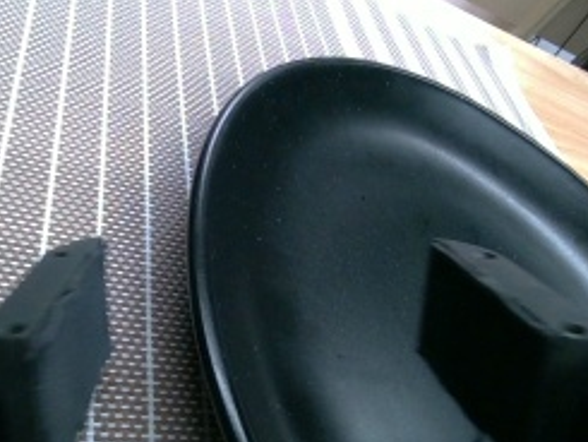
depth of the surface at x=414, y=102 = 0.206 m
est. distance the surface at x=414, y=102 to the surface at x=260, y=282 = 0.109 m
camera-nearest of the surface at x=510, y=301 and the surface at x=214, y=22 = the surface at x=510, y=301
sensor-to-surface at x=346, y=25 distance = 0.282 m
